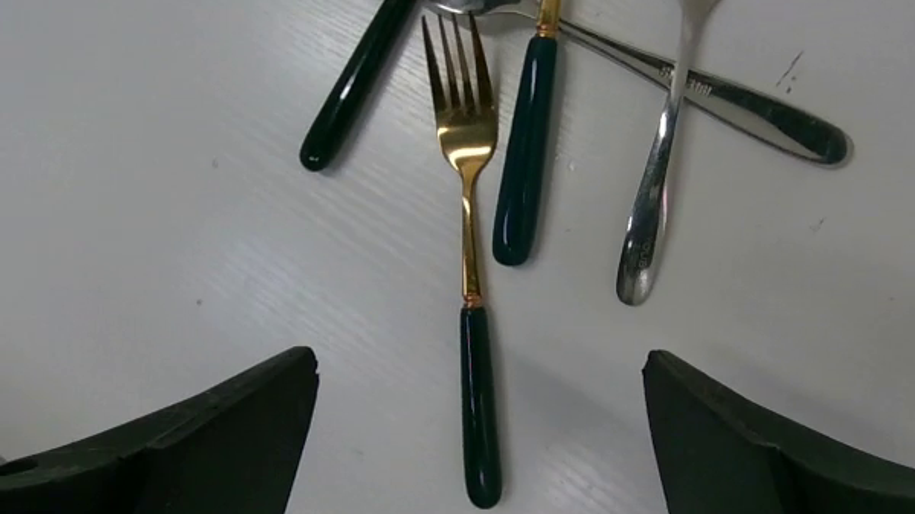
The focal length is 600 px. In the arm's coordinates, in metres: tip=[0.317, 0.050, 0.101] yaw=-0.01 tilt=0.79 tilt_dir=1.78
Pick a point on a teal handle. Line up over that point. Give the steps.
Teal handle: pixel (523, 138)
Where the gripper would land: (534, 311)
Error right in the picture ≈ -0.004 m
Error up in the picture ≈ 0.065 m
Picture right, in the arm's axes = (cos(yaw), sin(yaw)) = (cos(-0.01), sin(-0.01)) = (1.000, -0.010)
Picture up, in the arm's axes = (-sin(yaw), cos(yaw)) = (0.010, 1.000)
Move = error right · picture right + error up · picture up = -0.004 · (1.000, -0.010) + 0.065 · (0.010, 1.000) = (-0.003, 0.065) m
Target = tip + move = (0.317, 0.050) + (-0.003, 0.065) = (0.314, 0.115) m
Distance to move = √((-0.003)² + 0.065²) = 0.065 m
Lined up before moving (within 0.02 m)? 0.065 ≥ 0.02, so no
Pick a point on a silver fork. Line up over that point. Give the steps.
Silver fork: pixel (671, 122)
Where the gripper would land: (534, 311)
Error right in the picture ≈ 0.049 m
Error up in the picture ≈ 0.070 m
Picture right, in the arm's axes = (cos(yaw), sin(yaw)) = (cos(-0.01), sin(-0.01)) = (1.000, -0.010)
Picture up, in the arm's axes = (-sin(yaw), cos(yaw)) = (0.010, 1.000)
Move = error right · picture right + error up · picture up = 0.049 · (1.000, -0.010) + 0.070 · (0.010, 1.000) = (0.050, 0.070) m
Target = tip + move = (0.317, 0.050) + (0.050, 0.070) = (0.367, 0.120) m
Distance to move = √(0.050² + 0.070²) = 0.086 m
Lined up before moving (within 0.02 m)? 0.086 ≥ 0.02, so no
